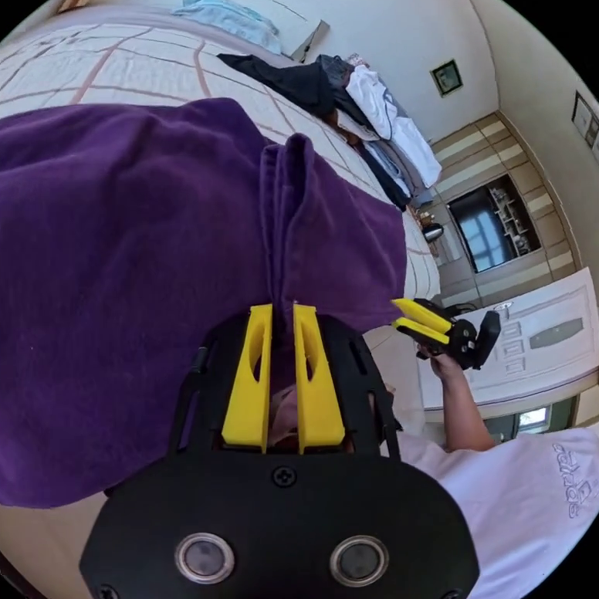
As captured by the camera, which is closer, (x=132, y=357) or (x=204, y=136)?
(x=132, y=357)

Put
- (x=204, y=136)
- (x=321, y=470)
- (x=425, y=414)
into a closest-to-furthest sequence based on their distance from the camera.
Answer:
(x=321, y=470)
(x=204, y=136)
(x=425, y=414)

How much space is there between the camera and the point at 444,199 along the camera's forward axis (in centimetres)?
318.3

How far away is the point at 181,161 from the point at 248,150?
8.7cm

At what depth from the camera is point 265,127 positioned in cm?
30.7

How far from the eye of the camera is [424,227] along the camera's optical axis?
2343 mm

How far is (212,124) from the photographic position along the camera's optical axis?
0.541ft

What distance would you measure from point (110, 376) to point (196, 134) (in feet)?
0.630

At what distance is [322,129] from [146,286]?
0.699 meters

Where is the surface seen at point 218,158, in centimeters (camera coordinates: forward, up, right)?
(15.6, 12.2, -6.6)

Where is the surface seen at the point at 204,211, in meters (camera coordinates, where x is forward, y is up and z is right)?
(0.131, 0.060, -0.063)

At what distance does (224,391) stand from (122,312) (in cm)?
7.2

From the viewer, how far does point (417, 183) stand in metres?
0.702

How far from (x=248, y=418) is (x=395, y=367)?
219.8 cm

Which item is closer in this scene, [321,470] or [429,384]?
[321,470]

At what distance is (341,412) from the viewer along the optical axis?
7.0 centimetres

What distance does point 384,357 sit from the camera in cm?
179.3

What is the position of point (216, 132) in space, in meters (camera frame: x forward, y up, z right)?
(0.165, 0.164, -0.075)

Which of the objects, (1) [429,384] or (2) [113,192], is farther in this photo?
(1) [429,384]

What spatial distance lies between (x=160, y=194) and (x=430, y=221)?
9.848 ft

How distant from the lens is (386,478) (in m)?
0.044

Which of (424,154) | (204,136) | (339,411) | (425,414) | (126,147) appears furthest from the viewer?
(425,414)

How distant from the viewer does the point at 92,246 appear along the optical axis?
7.9cm
